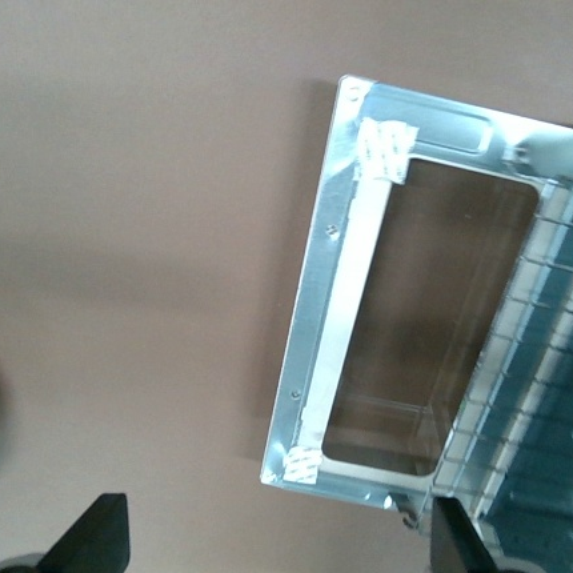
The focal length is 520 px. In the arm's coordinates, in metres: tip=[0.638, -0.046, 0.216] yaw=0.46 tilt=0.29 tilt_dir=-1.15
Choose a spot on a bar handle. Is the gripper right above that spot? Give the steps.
Bar handle: at (352, 285)
Going straight down, the gripper lands at: (309, 283)
Offset right in the image ≈ 0.028 m
Offset up in the image ≈ -0.003 m
Image right, in the arm's axes = (cos(yaw), sin(yaw)) = (cos(0.46), sin(0.46)) = (0.896, 0.444)
Image up, in the arm's axes = (-sin(yaw), cos(yaw)) = (-0.444, 0.896)
Move = offset right · image right + offset up · image up = 0.028 · (0.896, 0.444) + (-0.003) · (-0.444, 0.896) = (0.026, 0.010) m
Goal = tip + move = (0.638, -0.046) + (0.026, 0.010) = (0.664, -0.036) m
Length of the move = √(0.026² + 0.010²) = 0.028 m
Lined up (within 0.02 m)? 0.028 ≥ 0.02, so no
